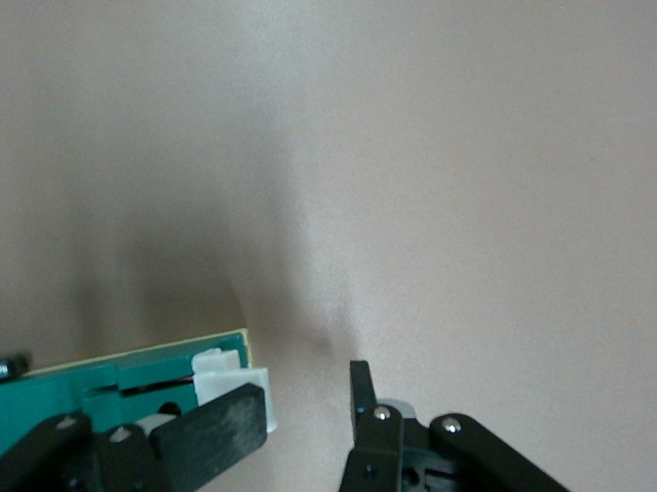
Seen from the camera, which is farther off, the spot at (290,470) or the spot at (98,426)?

spot at (290,470)

At what distance from the camera does the spot at (32,221) appear? Give it in m. Digits only.

0.189

Is the spot at (400,398) less than 0.4 m away from where the picture was taken? (Y/N)

Y

Depth estimate for the spot at (152,18), please. Give it in m. Digits only.

0.208

What depth does the camera see the spot at (276,113) at? Give it in m. Digits only.

0.213

Can you tell how far the spot at (152,106) is from the camera? Give it in m. Digits only.

0.204

